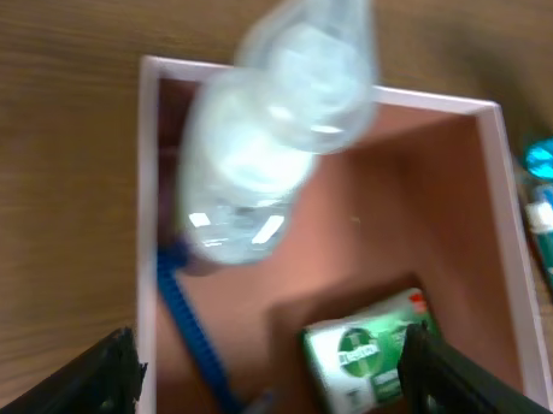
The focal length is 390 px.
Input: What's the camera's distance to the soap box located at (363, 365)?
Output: 9.0 inches
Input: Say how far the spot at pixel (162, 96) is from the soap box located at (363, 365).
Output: 7.2 inches
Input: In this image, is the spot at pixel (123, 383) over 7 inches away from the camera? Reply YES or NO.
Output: NO
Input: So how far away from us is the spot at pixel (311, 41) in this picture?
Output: 3.8 inches
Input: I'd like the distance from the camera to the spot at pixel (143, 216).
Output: 5.9 inches
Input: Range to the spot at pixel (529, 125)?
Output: 14.7 inches
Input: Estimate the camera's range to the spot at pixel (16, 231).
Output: 8.3 inches
